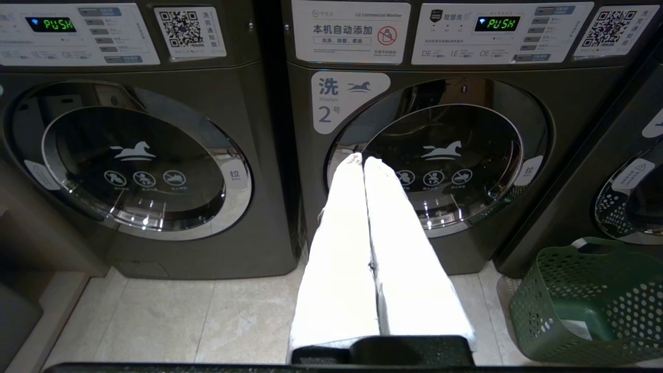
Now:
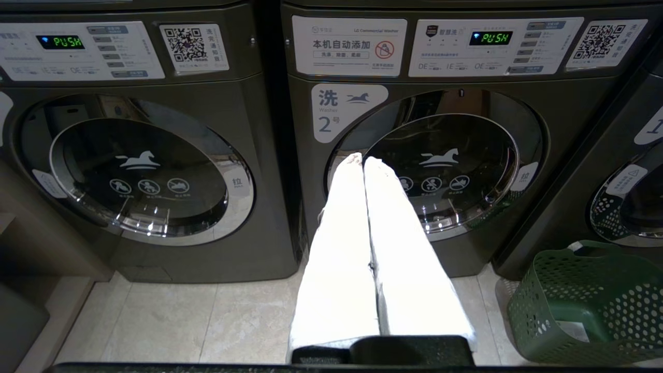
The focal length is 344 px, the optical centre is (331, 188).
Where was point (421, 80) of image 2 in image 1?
[424, 68]
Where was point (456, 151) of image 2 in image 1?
[459, 144]
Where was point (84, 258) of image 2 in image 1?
[78, 252]
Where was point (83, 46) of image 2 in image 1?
[74, 29]
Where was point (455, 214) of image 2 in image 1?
[457, 210]
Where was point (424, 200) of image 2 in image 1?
[425, 195]
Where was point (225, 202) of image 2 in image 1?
[222, 195]
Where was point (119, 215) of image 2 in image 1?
[113, 208]
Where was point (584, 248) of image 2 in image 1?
[588, 245]
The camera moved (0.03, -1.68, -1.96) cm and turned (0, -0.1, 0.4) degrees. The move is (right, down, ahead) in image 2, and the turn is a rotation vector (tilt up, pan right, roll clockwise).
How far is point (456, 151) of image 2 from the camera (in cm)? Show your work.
Match in image 1: (459, 144)
Lens distortion: small
Corrected for the turn = (459, 144) rotated by (0, 0.1, -0.4) degrees = (459, 143)
Shift in y = 143 - 151 = -8 px, too small to triangulate
Depth: about 81.1 cm
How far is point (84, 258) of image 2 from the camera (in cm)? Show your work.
Match in image 1: (78, 252)
Lens distortion: small
Corrected for the turn = (78, 252) rotated by (0, 0.1, -0.4) degrees = (79, 254)
Shift in x = 79 - 84 = -5 px, too small to triangulate
Depth: about 117.1 cm
